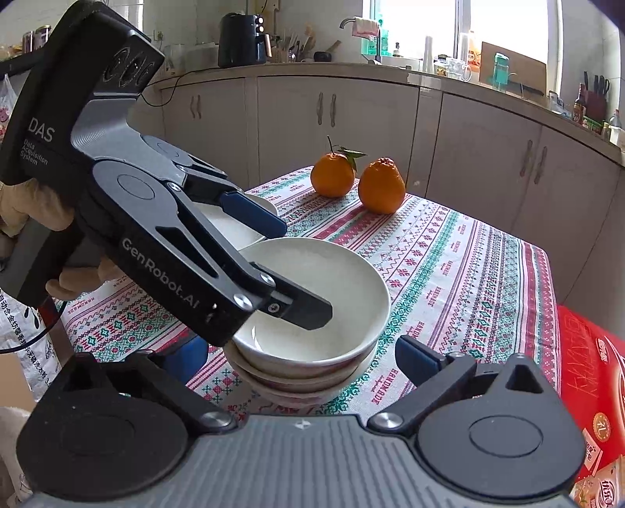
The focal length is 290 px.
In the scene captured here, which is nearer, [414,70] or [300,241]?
[300,241]

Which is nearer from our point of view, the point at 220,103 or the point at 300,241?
the point at 300,241

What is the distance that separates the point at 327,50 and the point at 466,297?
1.629 meters

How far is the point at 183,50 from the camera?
4.419 ft

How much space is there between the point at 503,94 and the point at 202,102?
1471mm

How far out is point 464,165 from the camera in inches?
35.41

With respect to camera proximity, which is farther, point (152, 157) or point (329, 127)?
point (329, 127)

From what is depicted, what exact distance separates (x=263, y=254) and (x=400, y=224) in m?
0.309

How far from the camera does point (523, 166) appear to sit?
29.91 inches

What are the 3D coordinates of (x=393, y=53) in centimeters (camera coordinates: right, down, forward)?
(49.6, -117.3, 121.3)

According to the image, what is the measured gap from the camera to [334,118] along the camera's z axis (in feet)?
3.558

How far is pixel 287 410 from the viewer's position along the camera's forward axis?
206mm

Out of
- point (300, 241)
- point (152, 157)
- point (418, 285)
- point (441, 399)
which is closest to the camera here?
point (441, 399)

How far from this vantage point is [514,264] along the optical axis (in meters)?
0.377

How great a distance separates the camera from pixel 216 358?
242 mm

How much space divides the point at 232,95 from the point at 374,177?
1.199 metres

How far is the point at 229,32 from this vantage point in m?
1.073

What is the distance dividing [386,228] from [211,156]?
1.441m

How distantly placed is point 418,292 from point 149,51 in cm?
33.5

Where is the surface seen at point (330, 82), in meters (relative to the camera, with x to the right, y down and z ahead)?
(0.114, -0.749, 1.000)

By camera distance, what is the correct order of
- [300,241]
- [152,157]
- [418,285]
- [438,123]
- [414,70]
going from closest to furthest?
[152,157] < [300,241] < [418,285] < [414,70] < [438,123]

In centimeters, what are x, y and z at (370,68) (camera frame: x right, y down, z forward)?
(25.2, -73.4, 86.6)

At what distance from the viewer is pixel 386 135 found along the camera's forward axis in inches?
39.76
